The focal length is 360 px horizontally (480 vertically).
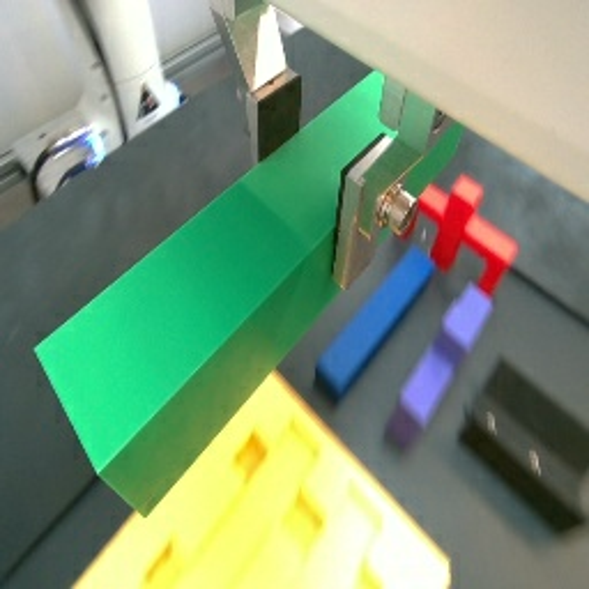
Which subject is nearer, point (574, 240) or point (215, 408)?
point (215, 408)

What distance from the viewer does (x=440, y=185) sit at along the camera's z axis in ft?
1.904

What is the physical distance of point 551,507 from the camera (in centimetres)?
35.6

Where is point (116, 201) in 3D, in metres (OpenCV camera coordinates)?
(-0.188, -0.079, 0.394)

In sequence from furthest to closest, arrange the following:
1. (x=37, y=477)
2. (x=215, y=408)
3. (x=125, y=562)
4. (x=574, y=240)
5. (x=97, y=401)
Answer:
(x=574, y=240), (x=37, y=477), (x=125, y=562), (x=215, y=408), (x=97, y=401)

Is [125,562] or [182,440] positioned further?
[125,562]

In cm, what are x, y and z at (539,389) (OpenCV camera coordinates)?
(28.4, 7.9, 40.3)

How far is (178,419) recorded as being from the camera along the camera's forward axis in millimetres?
114

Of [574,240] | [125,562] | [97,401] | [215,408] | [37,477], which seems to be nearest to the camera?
[97,401]

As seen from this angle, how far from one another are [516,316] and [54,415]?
573mm

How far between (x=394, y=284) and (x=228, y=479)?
0.274 m

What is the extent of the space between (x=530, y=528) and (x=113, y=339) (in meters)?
0.436

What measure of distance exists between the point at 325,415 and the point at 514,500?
0.212 meters

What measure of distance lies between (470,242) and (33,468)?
1.779 ft

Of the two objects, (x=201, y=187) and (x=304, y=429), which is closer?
(x=304, y=429)

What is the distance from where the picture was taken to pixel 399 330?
19.02 inches

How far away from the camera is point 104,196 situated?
388 millimetres

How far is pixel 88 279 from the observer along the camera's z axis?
0.380 metres

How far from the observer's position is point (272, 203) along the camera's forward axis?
141 mm

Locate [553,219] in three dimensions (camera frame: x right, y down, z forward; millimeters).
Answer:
(376, -82, 505)

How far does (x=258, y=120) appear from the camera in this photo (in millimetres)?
143

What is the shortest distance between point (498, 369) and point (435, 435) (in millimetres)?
96

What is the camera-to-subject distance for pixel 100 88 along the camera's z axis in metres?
0.497
